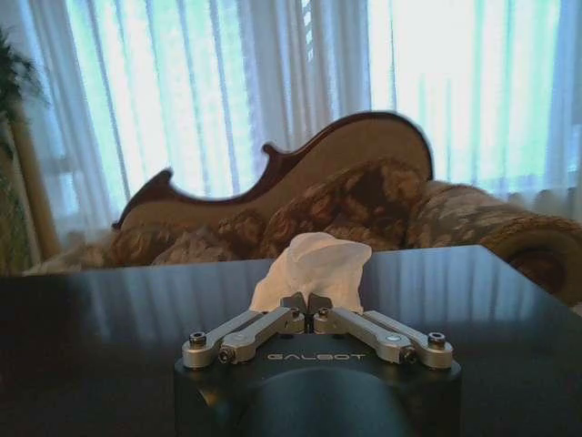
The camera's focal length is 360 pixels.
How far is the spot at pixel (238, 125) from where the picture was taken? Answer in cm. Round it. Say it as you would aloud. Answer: Two hundred thirty-seven centimetres.
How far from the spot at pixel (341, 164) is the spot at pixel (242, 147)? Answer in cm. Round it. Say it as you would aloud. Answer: Ninety-two centimetres.
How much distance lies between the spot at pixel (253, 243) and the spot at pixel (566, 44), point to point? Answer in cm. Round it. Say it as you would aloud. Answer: Two hundred twenty-four centimetres.
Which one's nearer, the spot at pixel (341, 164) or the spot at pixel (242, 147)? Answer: The spot at pixel (341, 164).
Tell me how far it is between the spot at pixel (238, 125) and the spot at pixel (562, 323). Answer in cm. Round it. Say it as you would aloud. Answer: Two hundred twenty-one centimetres.
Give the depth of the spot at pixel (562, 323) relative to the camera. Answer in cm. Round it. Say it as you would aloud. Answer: Thirty-eight centimetres.
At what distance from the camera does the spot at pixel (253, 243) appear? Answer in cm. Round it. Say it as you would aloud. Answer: One hundred sixty-five centimetres.
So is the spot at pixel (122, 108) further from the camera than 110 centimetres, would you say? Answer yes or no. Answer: Yes.
